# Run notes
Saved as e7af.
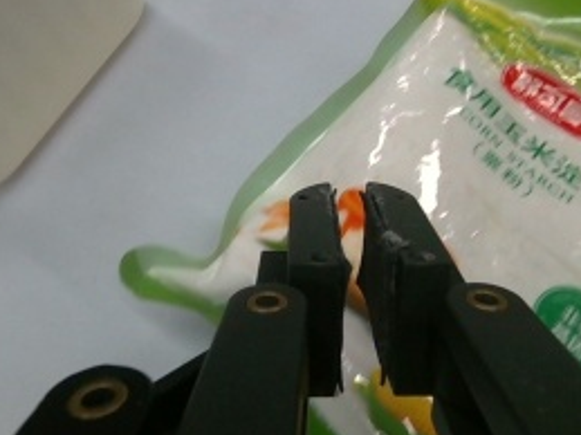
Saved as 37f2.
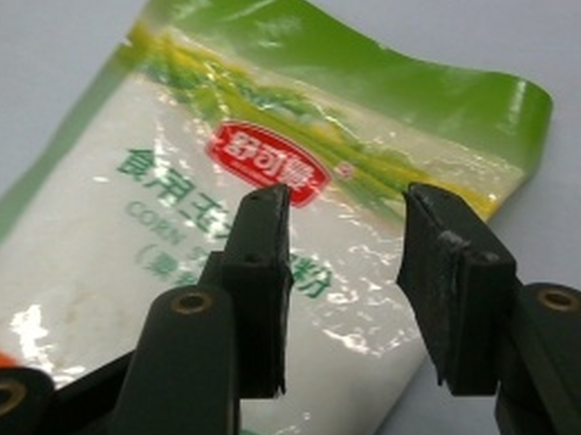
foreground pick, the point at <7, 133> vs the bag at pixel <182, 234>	bag at pixel <182, 234>
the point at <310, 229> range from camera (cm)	14.9
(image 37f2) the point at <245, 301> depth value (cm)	7.6
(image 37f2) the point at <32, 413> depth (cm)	5.6
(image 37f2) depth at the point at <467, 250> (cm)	7.5
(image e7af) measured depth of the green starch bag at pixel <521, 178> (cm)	16.8
